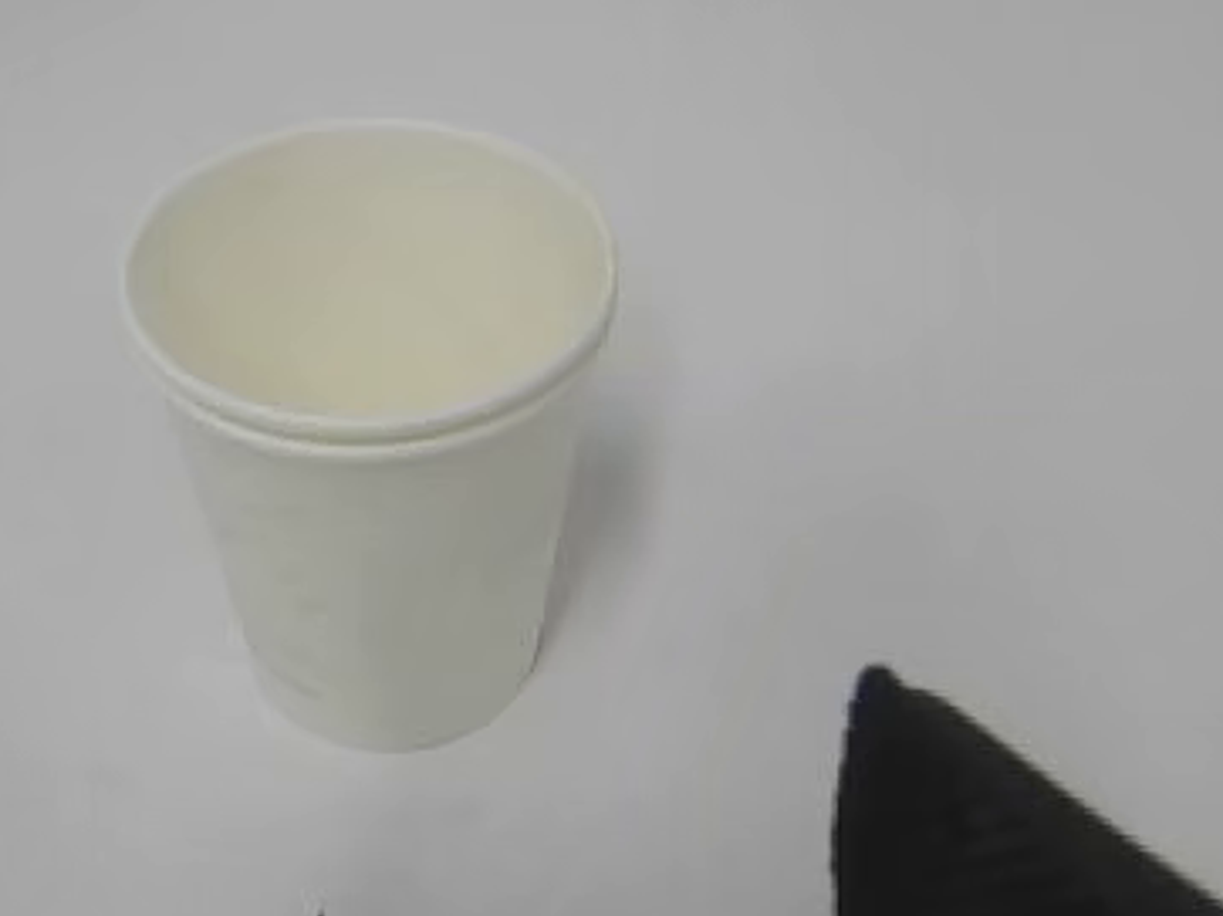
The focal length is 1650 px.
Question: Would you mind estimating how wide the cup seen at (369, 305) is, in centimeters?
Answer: approximately 6.2cm

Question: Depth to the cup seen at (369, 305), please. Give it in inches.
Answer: approximately 11.0in

